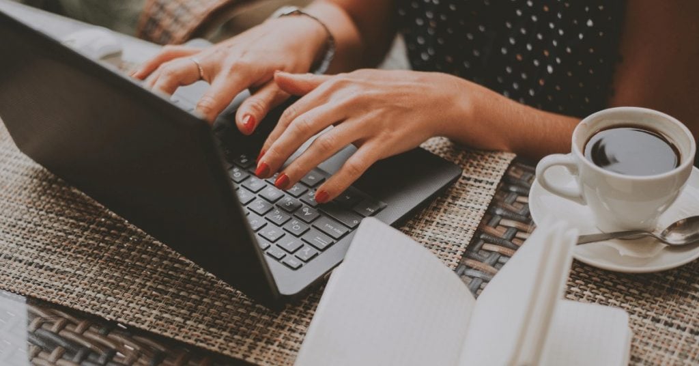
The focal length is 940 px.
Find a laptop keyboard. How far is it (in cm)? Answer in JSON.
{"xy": [297, 214], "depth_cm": 69.6}
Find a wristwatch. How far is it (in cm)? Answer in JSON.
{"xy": [327, 30], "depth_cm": 93.5}
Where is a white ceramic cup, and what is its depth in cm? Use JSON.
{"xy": [617, 187], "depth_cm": 62.9}
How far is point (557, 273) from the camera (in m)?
0.512
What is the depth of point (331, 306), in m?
0.574
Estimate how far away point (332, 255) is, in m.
0.663
